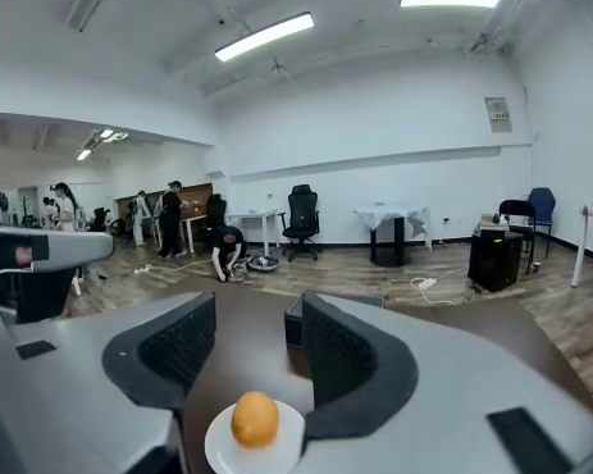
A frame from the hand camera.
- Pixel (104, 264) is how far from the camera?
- 108.8 in
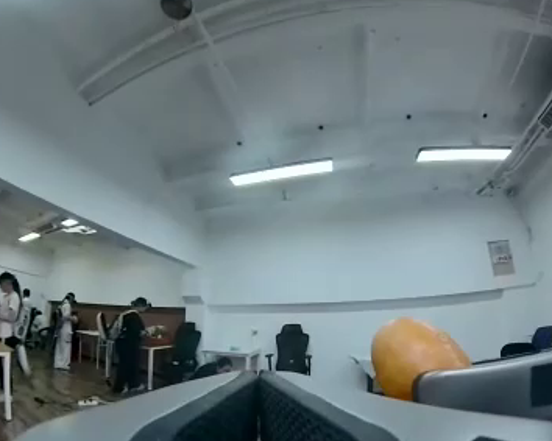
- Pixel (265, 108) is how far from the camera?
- 105.8 in
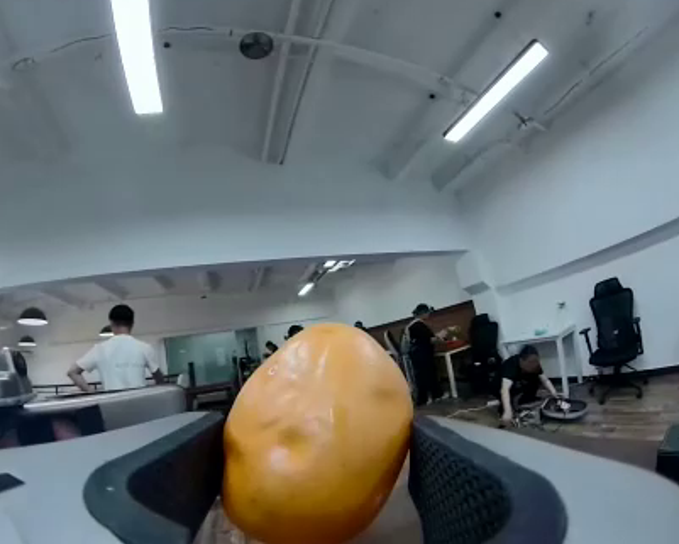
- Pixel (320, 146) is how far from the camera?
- 121.8 in
